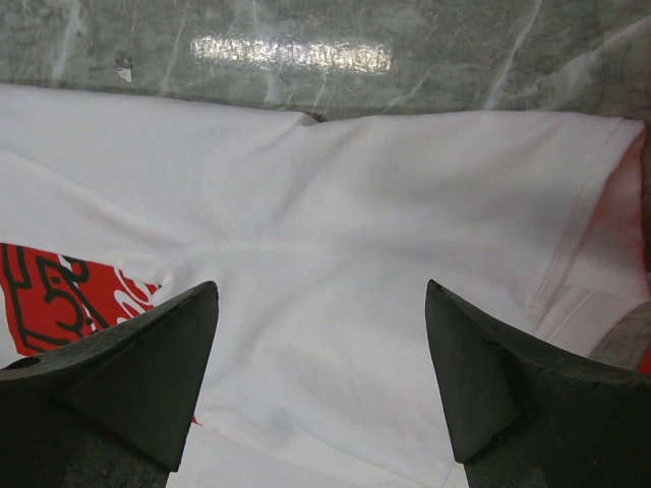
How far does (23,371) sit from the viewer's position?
0.067m

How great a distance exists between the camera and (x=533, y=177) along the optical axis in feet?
0.607

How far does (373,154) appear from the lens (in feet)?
0.663

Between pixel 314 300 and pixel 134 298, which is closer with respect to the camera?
pixel 314 300

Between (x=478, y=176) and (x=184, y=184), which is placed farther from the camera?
(x=184, y=184)

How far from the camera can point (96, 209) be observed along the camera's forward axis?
269mm

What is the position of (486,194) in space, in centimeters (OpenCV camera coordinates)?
(7.4, -2.3, 19.4)

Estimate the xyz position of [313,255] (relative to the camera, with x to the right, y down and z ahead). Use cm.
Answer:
(-1.1, 0.8, 22.9)

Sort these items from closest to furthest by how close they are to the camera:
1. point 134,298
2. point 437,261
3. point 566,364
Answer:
1. point 566,364
2. point 437,261
3. point 134,298

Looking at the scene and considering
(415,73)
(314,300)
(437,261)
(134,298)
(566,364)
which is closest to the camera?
(566,364)

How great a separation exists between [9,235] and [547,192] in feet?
1.228

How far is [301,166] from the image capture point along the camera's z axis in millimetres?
214

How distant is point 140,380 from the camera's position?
0.296 feet

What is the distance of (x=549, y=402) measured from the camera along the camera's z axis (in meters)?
0.061

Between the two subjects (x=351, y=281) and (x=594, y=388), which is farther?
(x=351, y=281)

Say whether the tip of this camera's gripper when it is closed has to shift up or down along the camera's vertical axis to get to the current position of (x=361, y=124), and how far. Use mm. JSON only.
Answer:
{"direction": "up", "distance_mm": 77}

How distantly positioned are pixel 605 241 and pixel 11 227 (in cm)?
39.4

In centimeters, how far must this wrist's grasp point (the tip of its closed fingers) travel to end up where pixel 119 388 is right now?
7.9

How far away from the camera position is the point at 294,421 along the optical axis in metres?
0.288

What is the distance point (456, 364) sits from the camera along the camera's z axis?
108 mm

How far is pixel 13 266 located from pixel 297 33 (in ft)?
0.978

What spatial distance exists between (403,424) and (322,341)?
7.7 cm

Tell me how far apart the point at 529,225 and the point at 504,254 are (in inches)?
0.75

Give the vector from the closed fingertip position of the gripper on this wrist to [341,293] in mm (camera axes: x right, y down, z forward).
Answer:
(10, 11, 84)

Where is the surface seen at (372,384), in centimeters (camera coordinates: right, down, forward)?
(2.5, 9.1, 25.5)

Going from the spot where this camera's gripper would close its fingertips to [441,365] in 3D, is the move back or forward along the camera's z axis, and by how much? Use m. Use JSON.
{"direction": "back", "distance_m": 0.027}
